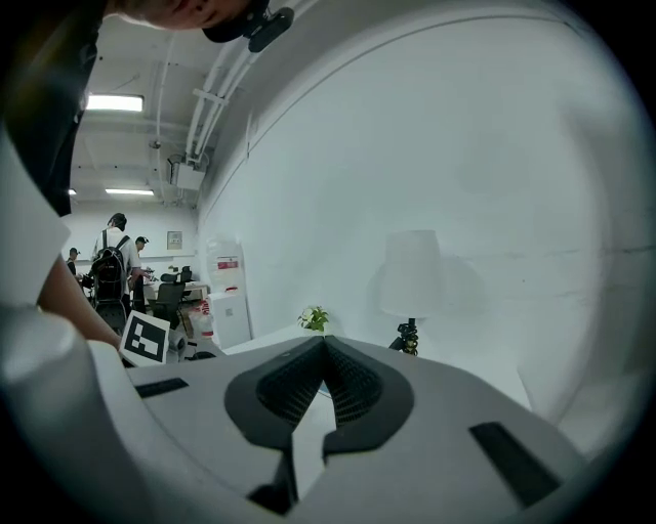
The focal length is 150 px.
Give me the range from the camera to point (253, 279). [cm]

110.0 cm

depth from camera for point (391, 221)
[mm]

463 mm

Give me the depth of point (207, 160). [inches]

90.9 in

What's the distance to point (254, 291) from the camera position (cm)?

109.5 cm

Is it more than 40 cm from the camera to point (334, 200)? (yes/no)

yes

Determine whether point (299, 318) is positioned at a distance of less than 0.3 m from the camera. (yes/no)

no

